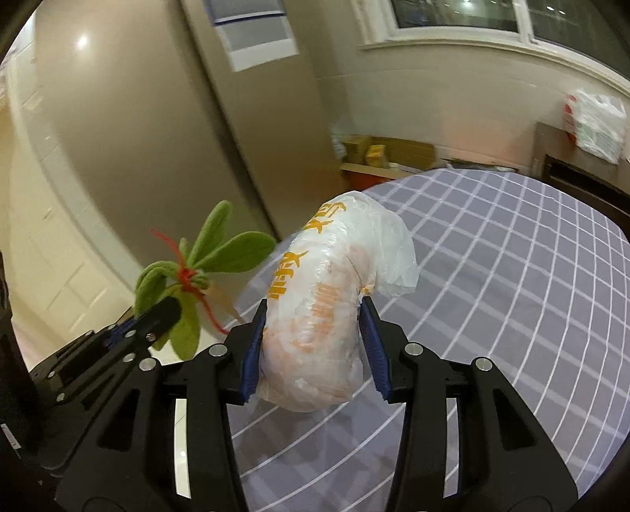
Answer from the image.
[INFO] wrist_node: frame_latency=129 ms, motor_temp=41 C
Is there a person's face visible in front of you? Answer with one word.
No
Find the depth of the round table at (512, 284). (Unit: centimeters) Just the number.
17
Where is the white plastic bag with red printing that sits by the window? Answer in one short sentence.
It is on top of the dark brown piece of furniture.
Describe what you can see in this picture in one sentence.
A black gripper holds a wrapped bundle in a white plastic bag with orange lettering, with green leaves tied in red to the left, a grey checked tablecloth behind, and a tall metallic cabinet or fridge and a window in the background.
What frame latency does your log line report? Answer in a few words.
129 ms
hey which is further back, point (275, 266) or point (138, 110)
point (138, 110)
